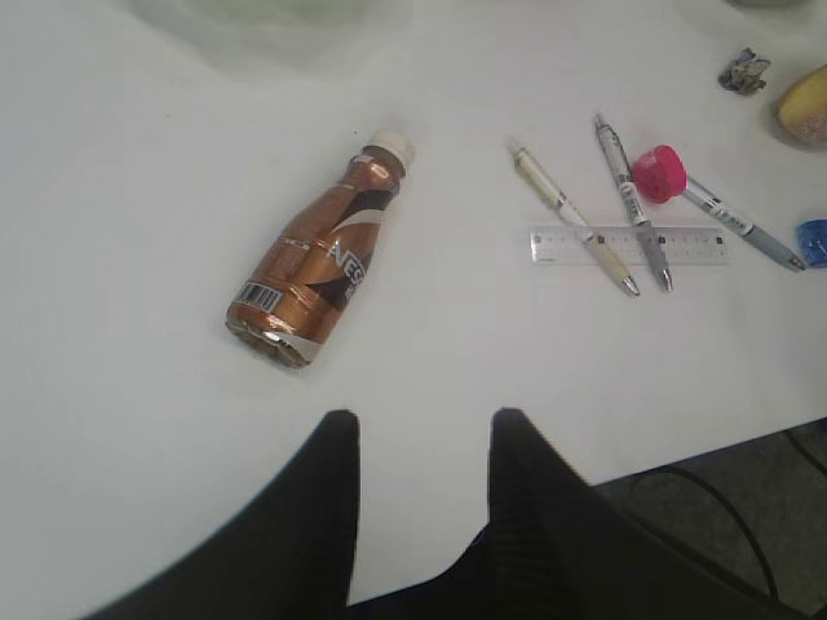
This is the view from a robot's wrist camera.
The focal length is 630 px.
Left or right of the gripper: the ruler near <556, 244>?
right
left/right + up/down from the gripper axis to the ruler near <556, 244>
97 millimetres right, 62 millimetres down
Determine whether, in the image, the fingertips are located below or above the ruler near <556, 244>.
below
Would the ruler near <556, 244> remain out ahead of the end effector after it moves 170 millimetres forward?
yes
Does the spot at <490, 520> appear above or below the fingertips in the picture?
below
